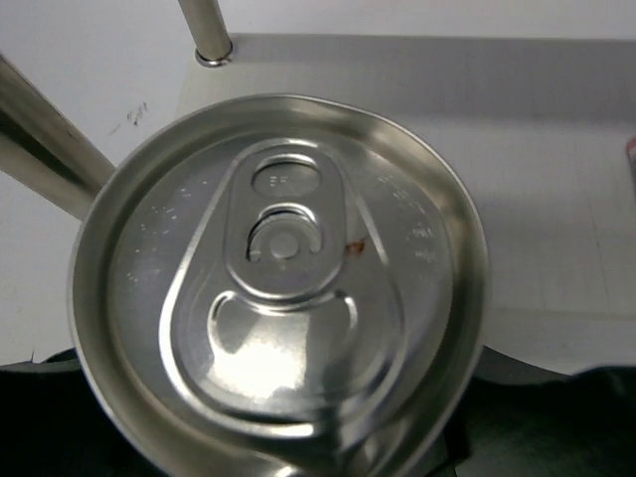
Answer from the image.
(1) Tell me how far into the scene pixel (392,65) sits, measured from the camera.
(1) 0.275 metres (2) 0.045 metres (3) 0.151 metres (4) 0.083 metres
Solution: (1) 0.275 metres
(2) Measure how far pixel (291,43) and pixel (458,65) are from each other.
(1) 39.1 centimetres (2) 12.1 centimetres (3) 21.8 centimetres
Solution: (2) 12.1 centimetres
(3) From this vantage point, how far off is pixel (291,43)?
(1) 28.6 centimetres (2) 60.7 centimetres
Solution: (1) 28.6 centimetres
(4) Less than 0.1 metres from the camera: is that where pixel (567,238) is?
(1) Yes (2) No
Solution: (2) No
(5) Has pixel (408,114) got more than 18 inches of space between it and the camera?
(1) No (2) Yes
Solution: (1) No
